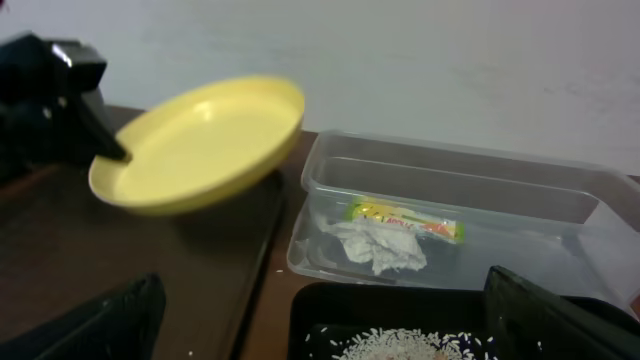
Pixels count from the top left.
the yellow plate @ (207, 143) from gripper fingertips - 0.25 m
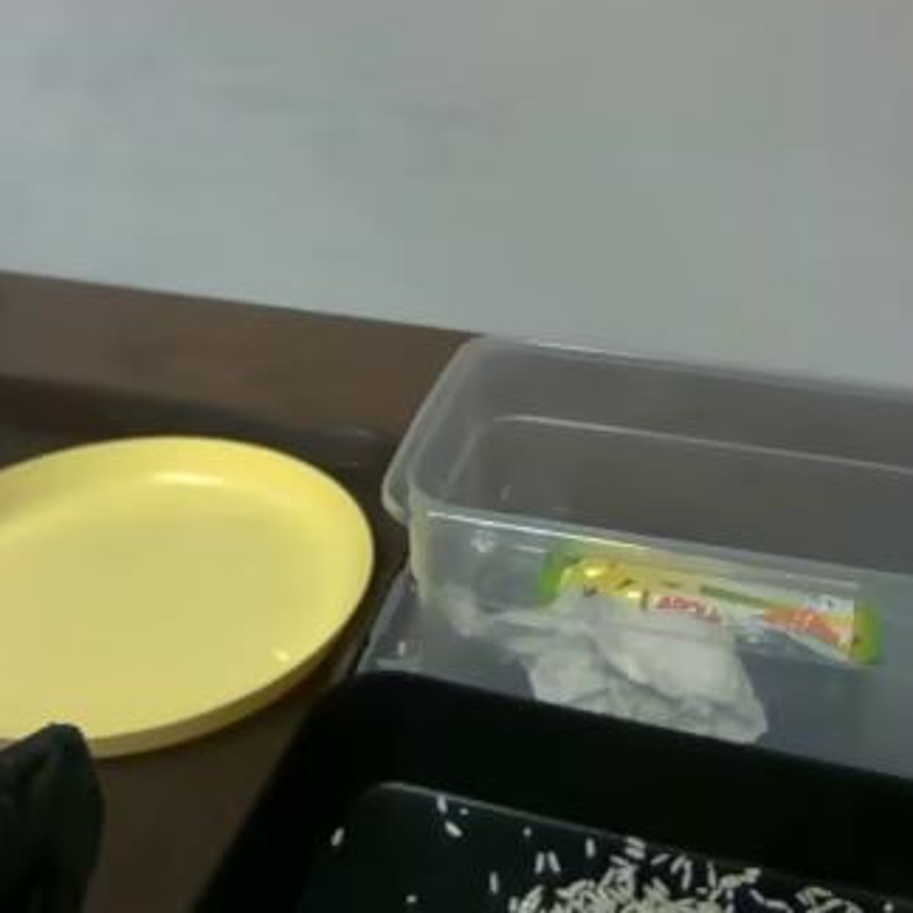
the yellow plate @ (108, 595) from gripper fingertips - 0.31 m
